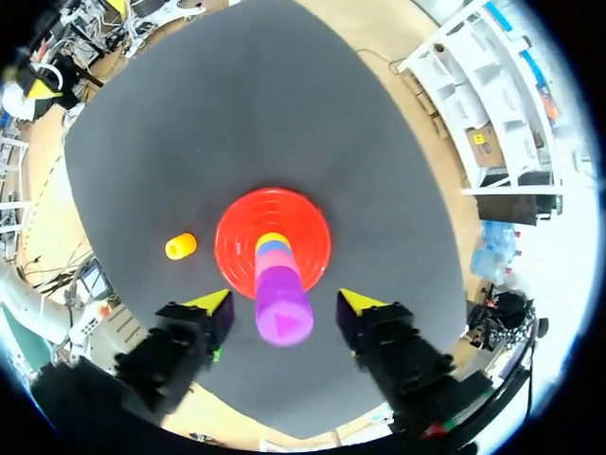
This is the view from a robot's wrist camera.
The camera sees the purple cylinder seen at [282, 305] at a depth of 0.09 m.
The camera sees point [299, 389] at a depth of 0.33 m.
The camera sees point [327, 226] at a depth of 0.29 m.
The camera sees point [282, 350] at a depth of 0.32 m.
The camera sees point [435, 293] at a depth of 0.35 m.
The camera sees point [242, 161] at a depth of 0.28 m.
